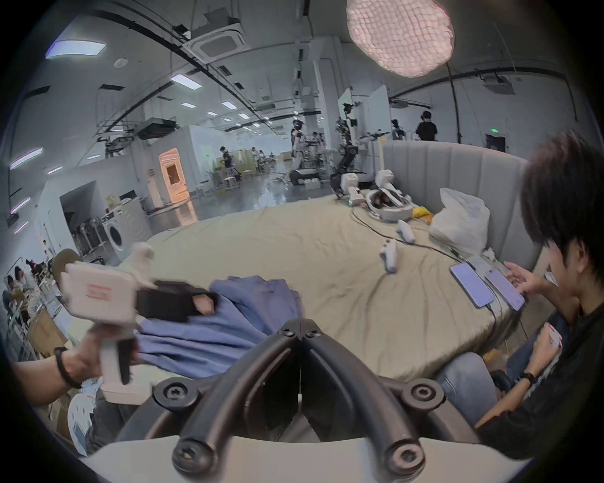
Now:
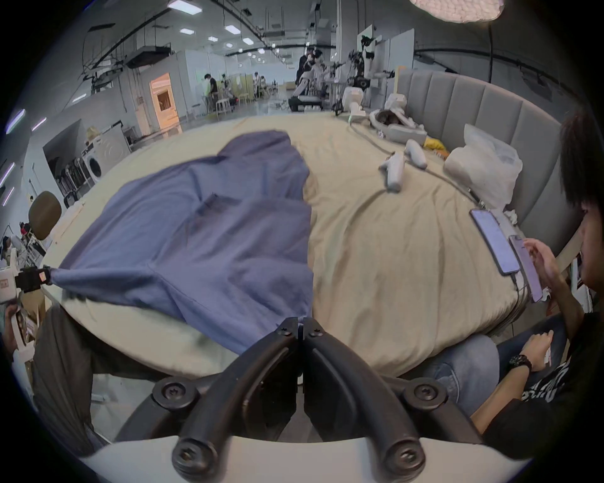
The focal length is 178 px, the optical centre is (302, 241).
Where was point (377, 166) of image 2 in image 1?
[378, 252]
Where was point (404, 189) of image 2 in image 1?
[399, 268]
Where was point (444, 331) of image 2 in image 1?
[431, 354]
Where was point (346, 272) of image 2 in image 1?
[369, 334]
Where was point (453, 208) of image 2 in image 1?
[435, 271]
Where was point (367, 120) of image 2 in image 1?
[364, 203]
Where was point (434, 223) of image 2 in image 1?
[421, 289]
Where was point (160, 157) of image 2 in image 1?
[198, 248]
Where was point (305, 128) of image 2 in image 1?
[318, 220]
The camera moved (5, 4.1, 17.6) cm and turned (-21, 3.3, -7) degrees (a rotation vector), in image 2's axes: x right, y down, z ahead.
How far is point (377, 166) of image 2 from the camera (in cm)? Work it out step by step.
Same point in image 1: (378, 252)
Lens distortion: too large to triangulate
Depth by eye ~ 37.9 cm
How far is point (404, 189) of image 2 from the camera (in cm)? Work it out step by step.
Same point in image 1: (399, 268)
Lens distortion: too large to triangulate
Depth by eye ~ 31.6 cm
